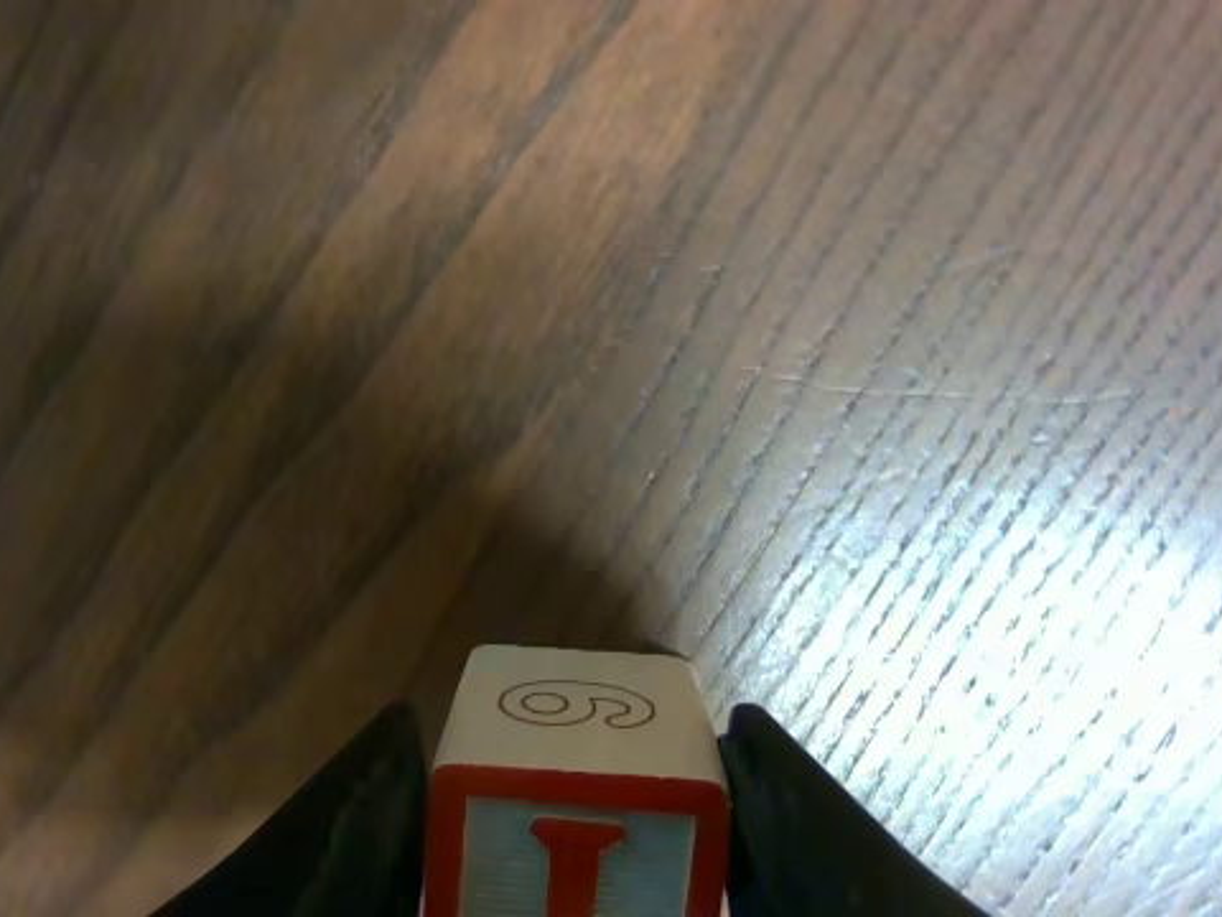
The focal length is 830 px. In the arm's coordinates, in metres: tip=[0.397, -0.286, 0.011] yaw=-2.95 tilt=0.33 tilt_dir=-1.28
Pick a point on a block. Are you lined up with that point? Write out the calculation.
Block: pixel (576, 798)
Spot straight below the gripper: (555, 751)
Error right in the picture ~ 0.003 m
Error up in the picture ~ 0.003 m
Picture right, in the arm's axes = (cos(yaw), sin(yaw)) = (cos(-2.95), sin(-2.95)) = (-0.982, -0.190)
Picture up, in the arm's axes = (-sin(yaw), cos(yaw)) = (0.190, -0.982)
Move = error right * picture right + error up * picture up = 0.003 * (-0.982, -0.190) + 0.003 * (0.190, -0.982) = (-0.002, -0.004) m
Goal = tip + move = (0.397, -0.286) + (-0.002, -0.004) = (0.395, -0.290) m
Length of the move = sqrt((-0.002)**2 + (-0.004)**2) = 0.004 m
Lined up (within 0.02 m)? 0.004 < 0.02, so yes
